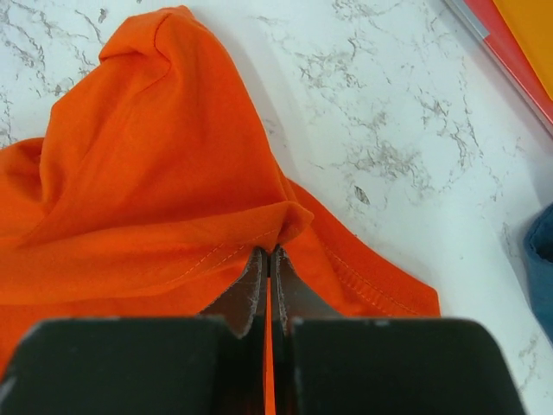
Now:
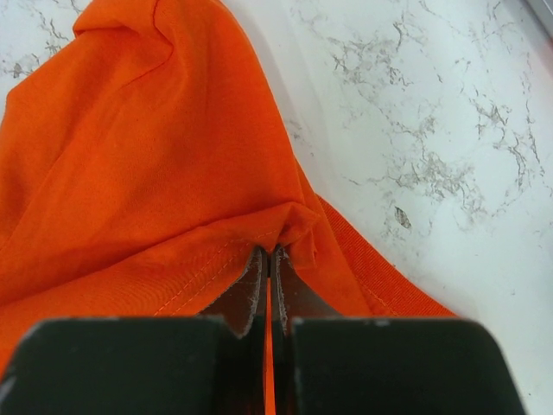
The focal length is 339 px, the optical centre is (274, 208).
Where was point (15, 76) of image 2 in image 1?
[56, 94]
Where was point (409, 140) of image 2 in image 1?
[364, 131]
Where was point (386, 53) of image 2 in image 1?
[343, 62]
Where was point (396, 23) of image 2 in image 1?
[350, 39]
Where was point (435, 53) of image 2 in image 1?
[383, 60]
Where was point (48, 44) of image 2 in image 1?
[80, 69]
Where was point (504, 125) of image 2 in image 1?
[445, 116]
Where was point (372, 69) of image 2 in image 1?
[332, 76]
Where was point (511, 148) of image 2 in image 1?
[452, 135]
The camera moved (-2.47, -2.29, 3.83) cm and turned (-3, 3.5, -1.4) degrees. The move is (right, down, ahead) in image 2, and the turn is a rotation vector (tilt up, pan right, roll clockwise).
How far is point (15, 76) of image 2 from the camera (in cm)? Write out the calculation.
Match in image 1: (56, 94)
Lens distortion: small
Corrected for the turn = (56, 94) rotated by (3, -3.5, 1.4) degrees = (24, 62)
Parallax in y = 62 - 76 = -14 px
Pixels from centre = 62 - 208 = -146 px
Depth = (focal length * move down - pixels from centre * move ahead) / parallax = (339 * (-2.29) - (-146) * 3.83) / (-14) = (-776.31 - (-559.18)) / (-14) = -217.13 / (-14) = 15.5 cm
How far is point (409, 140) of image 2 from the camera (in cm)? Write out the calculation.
Match in image 1: (364, 131)
Lens distortion: small
Corrected for the turn = (364, 131) rotated by (3, -3.5, 1.4) degrees = (345, 115)
Parallax in x = 345 - 409 = -64 px
Pixels from centre = 345 - 274 = 71 px
Depth = (focal length * move right - pixels from centre * move ahead) / parallax = (339 * (-2.47) - 71 * 3.83) / (-64) = (-837.33 - 271.93) / (-64) = -1109.26 / (-64) = 17.3 cm
